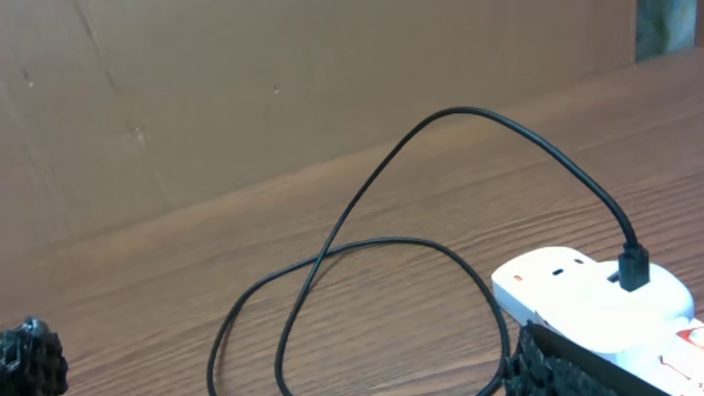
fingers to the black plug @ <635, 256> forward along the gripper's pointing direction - 0.13m
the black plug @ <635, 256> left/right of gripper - Right
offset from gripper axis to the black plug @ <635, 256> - Right: 0.18m, down: 0.07m
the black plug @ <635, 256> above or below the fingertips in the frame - Above
